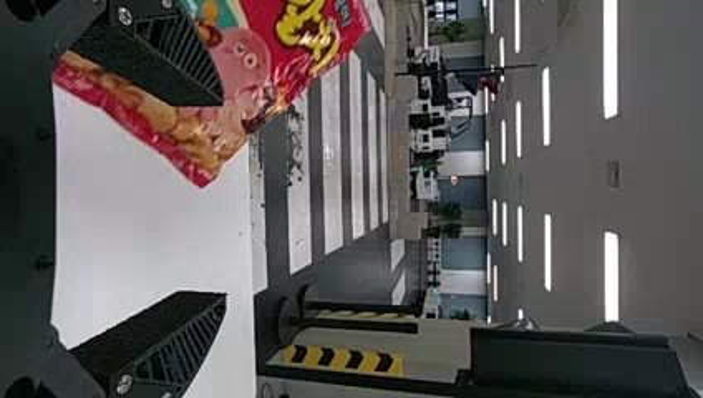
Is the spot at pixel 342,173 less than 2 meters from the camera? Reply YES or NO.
NO
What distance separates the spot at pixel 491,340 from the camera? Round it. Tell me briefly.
About 1.5 meters from the camera.
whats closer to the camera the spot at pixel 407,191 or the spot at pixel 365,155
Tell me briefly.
The spot at pixel 365,155 is closer.
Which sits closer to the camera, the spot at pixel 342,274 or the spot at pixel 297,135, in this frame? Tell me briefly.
The spot at pixel 297,135 is nearer.
